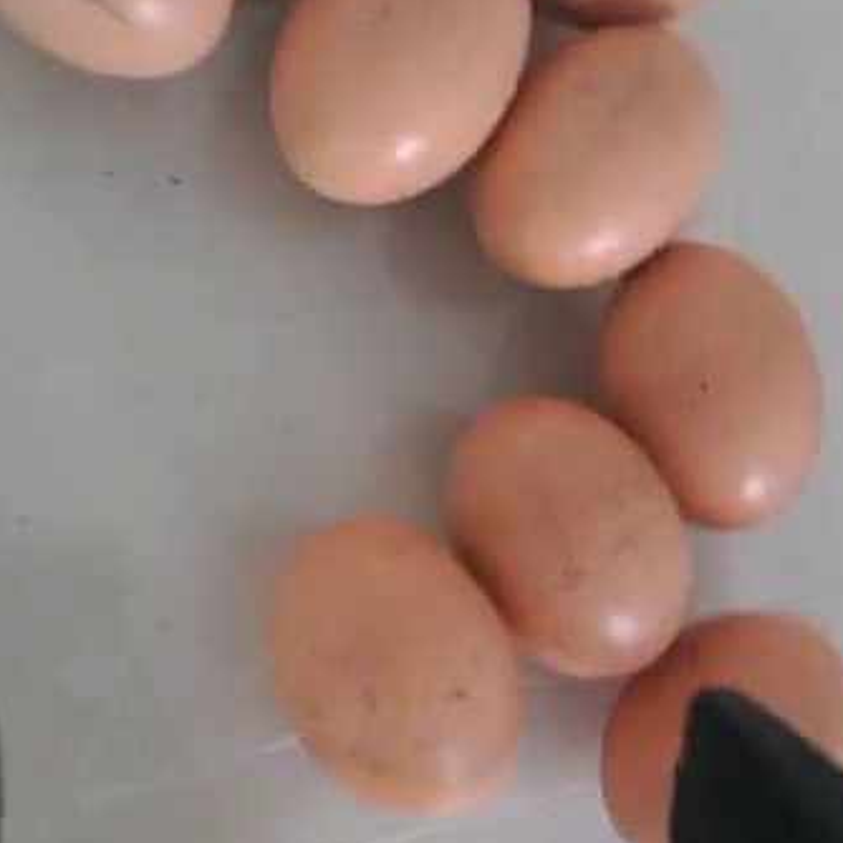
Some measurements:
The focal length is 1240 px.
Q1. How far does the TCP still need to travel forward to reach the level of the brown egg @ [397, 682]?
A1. About 0.080 meters.

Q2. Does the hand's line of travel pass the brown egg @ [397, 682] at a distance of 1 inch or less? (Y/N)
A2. N.

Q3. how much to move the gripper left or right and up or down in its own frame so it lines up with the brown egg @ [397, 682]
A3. Right: 0.009 meters, down: 0.039 meters.

